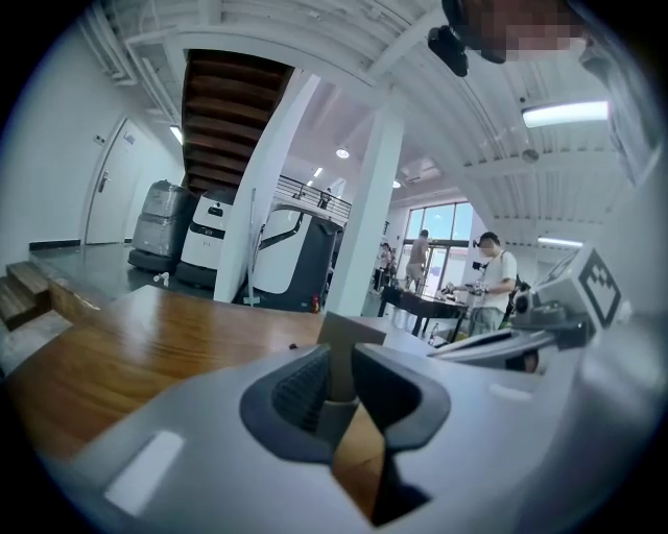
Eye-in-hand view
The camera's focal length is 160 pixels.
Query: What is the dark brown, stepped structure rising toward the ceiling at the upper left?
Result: It is a staircase, seen from below.
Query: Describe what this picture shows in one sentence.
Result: A wide-angle view from a gripper over a wooden table shows a bright white industrial-style room with large wheeled-looking machines, a staircase, and people working in the background.
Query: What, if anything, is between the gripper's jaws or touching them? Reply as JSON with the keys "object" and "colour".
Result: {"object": "flat, upright rectangular piece", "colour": "greyish brown"}
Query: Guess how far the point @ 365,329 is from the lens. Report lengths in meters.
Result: 0.18 m.
